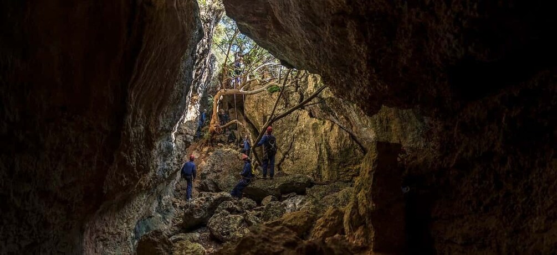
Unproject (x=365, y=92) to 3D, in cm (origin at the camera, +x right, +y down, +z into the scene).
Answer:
(111, -45, 402)

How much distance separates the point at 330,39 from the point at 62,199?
3.85 m

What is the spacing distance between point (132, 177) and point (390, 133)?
5274 mm

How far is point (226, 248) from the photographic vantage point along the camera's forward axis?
3.17 meters

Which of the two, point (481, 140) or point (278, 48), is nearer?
point (481, 140)

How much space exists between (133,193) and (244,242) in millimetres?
3497

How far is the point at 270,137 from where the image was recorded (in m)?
11.5

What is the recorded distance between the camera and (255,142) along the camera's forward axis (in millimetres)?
11477

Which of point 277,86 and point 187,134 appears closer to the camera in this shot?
point 187,134

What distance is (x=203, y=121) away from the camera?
67.7 feet

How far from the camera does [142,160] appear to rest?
16.9ft

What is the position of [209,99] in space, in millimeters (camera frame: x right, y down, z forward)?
(-4724, -1905, 21609)

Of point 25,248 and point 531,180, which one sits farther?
point 25,248

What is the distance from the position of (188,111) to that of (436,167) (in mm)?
10037

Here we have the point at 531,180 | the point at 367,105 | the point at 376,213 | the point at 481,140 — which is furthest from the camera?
the point at 367,105

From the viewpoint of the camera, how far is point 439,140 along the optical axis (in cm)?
313

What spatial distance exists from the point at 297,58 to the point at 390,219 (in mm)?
4425

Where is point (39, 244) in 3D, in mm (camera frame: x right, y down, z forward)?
(-2588, 1273, 3406)

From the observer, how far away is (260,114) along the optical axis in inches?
696

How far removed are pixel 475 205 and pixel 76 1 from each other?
14.1 ft

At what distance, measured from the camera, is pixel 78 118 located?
11.9 ft

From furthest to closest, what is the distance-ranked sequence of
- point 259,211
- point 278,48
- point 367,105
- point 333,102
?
point 333,102 → point 259,211 → point 278,48 → point 367,105

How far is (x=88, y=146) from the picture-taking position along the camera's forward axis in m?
3.84
